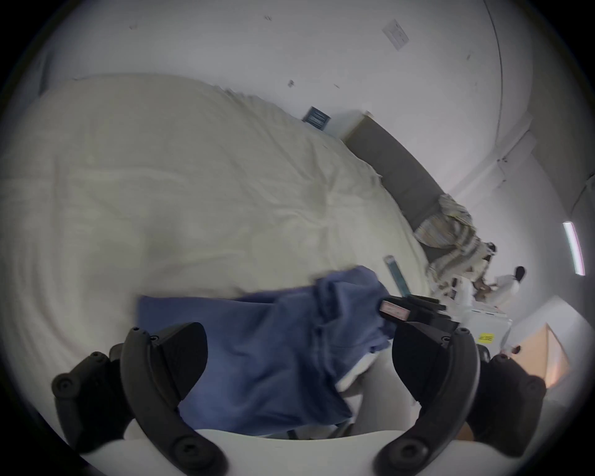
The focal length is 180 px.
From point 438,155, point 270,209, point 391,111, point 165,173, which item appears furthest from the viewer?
point 438,155

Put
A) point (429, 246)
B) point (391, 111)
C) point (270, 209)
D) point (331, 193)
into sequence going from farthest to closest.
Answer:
point (391, 111) → point (429, 246) → point (331, 193) → point (270, 209)

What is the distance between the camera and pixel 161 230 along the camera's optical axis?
0.622 feet

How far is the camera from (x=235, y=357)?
0.161 metres

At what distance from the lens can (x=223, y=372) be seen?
0.470ft

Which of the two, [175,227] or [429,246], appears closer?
[175,227]

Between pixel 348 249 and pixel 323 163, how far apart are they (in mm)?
381

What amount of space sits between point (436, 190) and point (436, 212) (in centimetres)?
12.0

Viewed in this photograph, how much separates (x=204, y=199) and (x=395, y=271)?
57.8cm

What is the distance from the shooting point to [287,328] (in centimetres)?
21.7

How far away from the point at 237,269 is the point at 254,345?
0.104 meters

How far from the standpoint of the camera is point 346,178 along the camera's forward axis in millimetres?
682

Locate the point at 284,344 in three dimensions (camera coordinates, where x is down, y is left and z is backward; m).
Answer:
(0.137, 0.017, -0.203)

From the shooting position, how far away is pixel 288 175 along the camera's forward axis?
0.443 meters

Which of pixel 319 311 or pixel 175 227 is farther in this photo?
pixel 319 311

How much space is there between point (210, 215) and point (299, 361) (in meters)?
0.247

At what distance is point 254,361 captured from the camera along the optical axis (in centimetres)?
17.1

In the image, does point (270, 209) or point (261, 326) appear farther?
point (270, 209)

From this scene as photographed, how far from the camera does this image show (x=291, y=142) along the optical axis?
0.596m

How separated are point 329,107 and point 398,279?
1146 mm

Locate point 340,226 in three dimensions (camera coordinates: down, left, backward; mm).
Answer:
(-31, -113, -456)

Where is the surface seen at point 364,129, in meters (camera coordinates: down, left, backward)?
(-0.783, -0.480, -1.057)

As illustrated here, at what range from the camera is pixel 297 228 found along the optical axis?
0.354 meters
